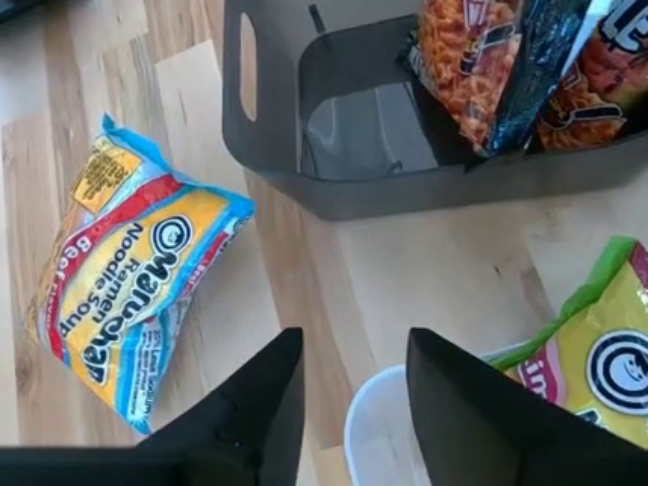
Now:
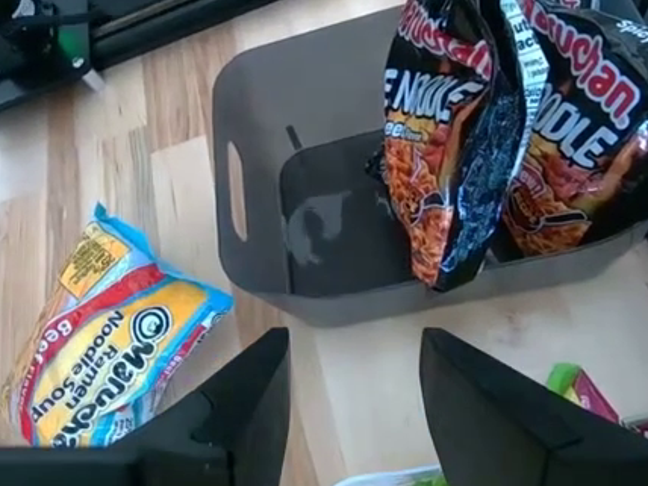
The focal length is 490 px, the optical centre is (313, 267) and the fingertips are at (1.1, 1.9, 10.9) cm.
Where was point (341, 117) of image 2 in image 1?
[373, 1]
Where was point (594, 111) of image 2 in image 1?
out of view
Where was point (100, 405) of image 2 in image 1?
[127, 317]
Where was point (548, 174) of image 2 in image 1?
[585, 61]
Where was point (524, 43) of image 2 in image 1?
out of view
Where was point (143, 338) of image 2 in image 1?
[164, 249]
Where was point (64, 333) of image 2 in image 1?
[83, 249]
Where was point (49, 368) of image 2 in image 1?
[72, 285]
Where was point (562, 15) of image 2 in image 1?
out of view
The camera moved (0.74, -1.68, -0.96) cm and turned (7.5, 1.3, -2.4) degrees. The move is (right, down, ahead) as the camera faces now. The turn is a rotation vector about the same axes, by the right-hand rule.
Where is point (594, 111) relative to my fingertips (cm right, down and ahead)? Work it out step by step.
Same point in image 1: out of view, so can't triangulate
Depth by eye ≈ 18.4 cm
Right of the camera ≈ 10.7 cm
Down from the camera ≈ -5.9 cm
From the fingertips = (right, down, depth) − fingertips = (10.7, -5.9, 18.4) − (1.1, 1.9, 10.9) = (9.6, -7.8, 7.5) cm
Between the fingers? no
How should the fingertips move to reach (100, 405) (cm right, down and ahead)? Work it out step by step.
Same point in image 1: (127, 317)
Lens distortion: small
Without the rotation = (127, 317) rotated by (-7.5, -1.3, 2.4) degrees = (107, 375)
Disparity in y = 375 − 405 = -30 px
Pixels from centre = 375 − 267 = 108 px
Depth = (focal length × move down − pixels from centre × move ahead) / disparity = (490 × (-1.68) − 108 × (-0.96)) / (-30) = (-823.2 − (-103.68)) / (-30) = -719.52 / (-30) = 24.0 cm
Right of the camera = (x − centre x) × depth / focal length = (100 − 313) × 24.0 / 490 = -10.4 cm
Down from the camera = (y − centre y) × depth / focal length = (405 − 267) × 24.0 / 490 = 6.8 cm
From the fingertips = (right, down, depth) − fingertips = (-10.4, 6.8, 24.0) − (1.1, 1.9, 10.9) = (-11.5, 4.9, 13.1) cm
Between the fingers? no
